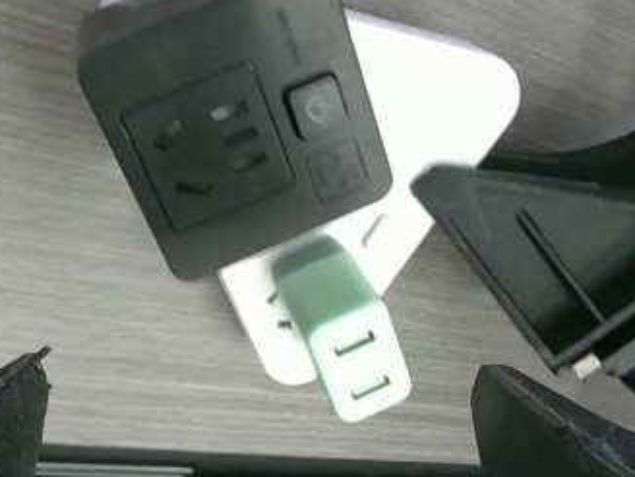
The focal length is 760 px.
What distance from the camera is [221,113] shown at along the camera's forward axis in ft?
0.559

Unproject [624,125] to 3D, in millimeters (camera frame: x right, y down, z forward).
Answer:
(139, -51, 355)

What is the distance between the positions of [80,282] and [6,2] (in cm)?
9.2

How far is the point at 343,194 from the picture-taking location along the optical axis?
0.612 feet

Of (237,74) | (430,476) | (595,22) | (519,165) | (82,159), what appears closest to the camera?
(237,74)

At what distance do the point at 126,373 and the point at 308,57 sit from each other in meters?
0.155

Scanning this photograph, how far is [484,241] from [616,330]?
5.9 centimetres

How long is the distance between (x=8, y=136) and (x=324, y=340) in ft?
0.379

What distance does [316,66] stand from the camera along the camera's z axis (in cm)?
17.2

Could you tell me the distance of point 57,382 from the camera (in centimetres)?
26.6

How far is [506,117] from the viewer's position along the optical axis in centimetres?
25.8

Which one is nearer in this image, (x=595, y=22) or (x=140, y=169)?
(x=140, y=169)

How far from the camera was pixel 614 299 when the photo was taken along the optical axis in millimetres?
269

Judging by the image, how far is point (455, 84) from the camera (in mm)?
246

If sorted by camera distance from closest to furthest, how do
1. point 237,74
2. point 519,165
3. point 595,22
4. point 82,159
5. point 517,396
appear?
point 517,396 < point 237,74 < point 82,159 < point 519,165 < point 595,22

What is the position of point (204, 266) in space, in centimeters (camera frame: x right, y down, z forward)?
(-2.8, 0.7, 18.7)

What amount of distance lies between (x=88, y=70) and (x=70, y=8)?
0.081 m

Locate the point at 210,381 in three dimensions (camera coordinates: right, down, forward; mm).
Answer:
(-42, 56, 295)

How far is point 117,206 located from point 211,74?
103 millimetres

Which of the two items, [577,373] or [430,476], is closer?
[577,373]

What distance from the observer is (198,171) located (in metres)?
0.175

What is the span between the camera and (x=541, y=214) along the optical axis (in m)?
0.259

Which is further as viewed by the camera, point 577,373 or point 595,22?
point 595,22
